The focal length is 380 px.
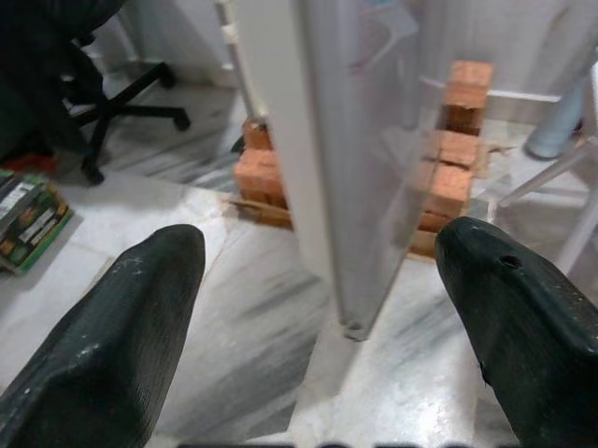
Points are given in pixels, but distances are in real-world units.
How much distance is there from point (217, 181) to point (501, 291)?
3.790 feet

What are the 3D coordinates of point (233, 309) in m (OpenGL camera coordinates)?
(-0.169, -0.210, -0.911)

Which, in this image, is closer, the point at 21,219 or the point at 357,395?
the point at 357,395

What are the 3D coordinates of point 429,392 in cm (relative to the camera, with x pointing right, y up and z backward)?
(25.2, -34.0, -74.8)

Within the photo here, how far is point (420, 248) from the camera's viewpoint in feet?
2.931

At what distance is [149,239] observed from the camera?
0.082m

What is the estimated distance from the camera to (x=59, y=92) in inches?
36.57

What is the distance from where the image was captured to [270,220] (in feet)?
3.422

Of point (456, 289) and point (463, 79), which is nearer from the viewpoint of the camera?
point (456, 289)

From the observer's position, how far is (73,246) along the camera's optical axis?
3.658ft

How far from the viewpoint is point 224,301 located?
0.926 m

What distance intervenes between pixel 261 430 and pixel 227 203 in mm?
616

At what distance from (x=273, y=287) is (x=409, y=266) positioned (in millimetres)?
336

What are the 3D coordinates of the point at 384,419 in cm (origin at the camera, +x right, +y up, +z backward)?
(16.0, -38.6, -73.3)

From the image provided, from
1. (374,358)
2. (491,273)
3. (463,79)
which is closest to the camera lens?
(491,273)

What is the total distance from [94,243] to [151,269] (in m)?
1.193

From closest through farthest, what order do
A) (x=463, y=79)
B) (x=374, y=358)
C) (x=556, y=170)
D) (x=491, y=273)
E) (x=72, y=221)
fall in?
(x=491, y=273) → (x=556, y=170) → (x=374, y=358) → (x=463, y=79) → (x=72, y=221)

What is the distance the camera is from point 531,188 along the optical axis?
809 millimetres

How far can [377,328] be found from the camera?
2.748ft

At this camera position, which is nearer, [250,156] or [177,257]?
[177,257]

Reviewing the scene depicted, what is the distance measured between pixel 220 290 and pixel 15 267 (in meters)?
0.606

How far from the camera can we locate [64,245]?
1.123 meters

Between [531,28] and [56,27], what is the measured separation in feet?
3.684
